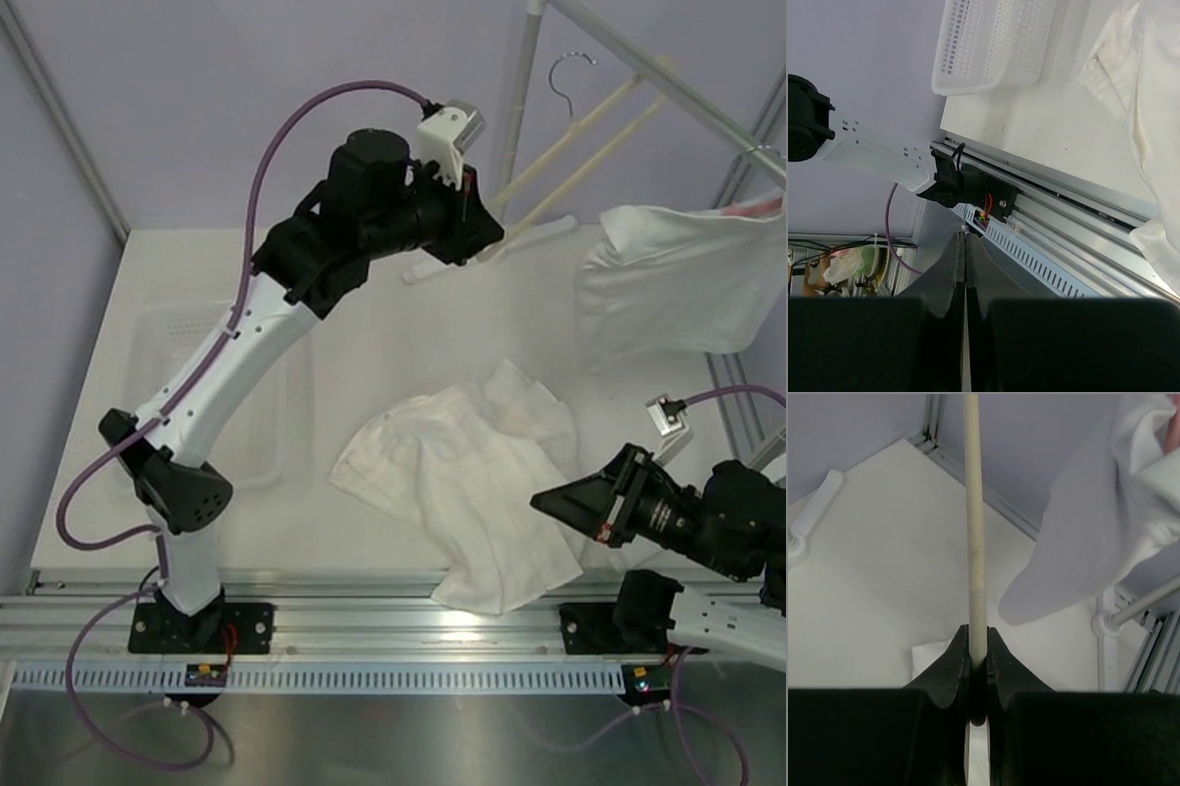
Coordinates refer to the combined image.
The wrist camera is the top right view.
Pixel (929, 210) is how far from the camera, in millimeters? Maybe 878 mm.
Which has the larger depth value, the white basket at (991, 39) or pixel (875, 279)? The farther one is pixel (875, 279).
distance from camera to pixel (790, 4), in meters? The depth is 0.649 m.
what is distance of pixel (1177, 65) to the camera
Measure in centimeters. Maybe 29.9 cm.
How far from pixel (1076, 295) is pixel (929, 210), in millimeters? Close to 508 mm.
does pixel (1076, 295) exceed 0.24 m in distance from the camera yes
